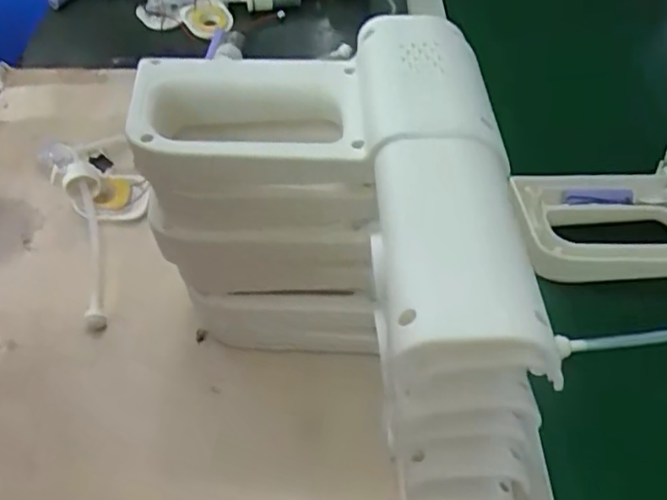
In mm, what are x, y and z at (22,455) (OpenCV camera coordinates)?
(-183, 121, 381)

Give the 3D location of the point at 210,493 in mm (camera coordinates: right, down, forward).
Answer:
(-68, 136, 361)

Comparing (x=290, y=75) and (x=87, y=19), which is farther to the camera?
(x=87, y=19)

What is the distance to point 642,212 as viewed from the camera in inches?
18.63

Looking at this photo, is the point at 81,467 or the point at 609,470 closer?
the point at 81,467

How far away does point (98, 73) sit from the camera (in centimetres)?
64.6

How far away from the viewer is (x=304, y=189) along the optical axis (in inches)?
12.72

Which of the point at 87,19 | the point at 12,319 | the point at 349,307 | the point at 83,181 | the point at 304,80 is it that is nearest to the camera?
the point at 304,80

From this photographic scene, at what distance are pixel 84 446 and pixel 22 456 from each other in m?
0.04

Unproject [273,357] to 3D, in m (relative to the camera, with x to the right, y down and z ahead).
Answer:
(-0.039, 0.070, 0.423)

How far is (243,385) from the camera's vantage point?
0.41 m

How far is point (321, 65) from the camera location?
0.35m

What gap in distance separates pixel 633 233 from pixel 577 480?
0.615 feet

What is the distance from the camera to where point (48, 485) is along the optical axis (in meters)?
0.37

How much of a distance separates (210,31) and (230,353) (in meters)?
0.39

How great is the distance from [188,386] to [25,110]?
350mm

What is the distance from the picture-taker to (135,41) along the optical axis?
2.267 ft

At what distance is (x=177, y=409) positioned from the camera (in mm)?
397

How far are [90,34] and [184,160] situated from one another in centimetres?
47.4

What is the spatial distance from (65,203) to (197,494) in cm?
26.0

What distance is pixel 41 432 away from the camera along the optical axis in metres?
0.39

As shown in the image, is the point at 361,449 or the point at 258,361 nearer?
the point at 361,449

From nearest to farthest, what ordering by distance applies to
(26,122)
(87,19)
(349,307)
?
(349,307)
(26,122)
(87,19)
